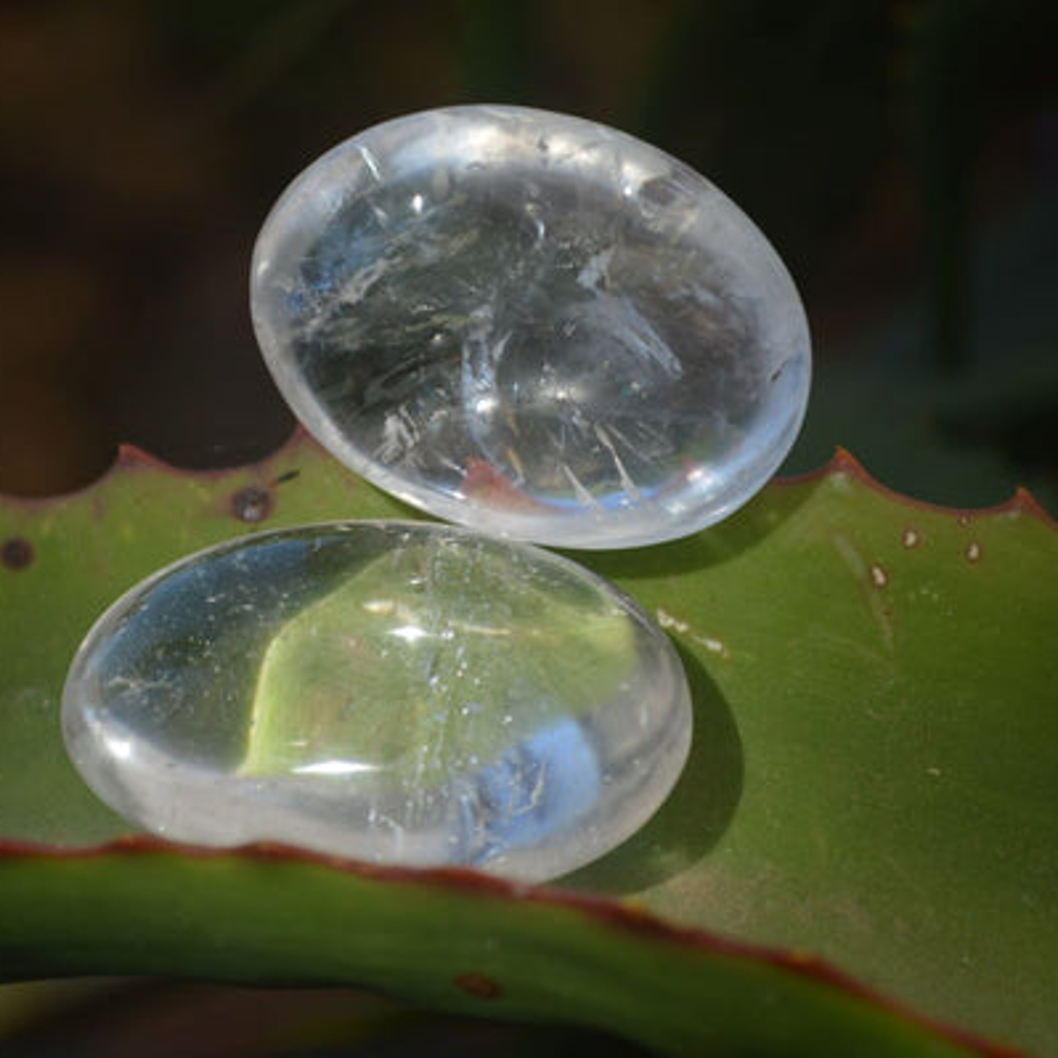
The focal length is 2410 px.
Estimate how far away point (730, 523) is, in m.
0.228
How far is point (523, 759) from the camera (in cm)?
20.6
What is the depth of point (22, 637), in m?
0.228
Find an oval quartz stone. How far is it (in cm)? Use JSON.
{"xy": [383, 698], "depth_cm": 21.0}
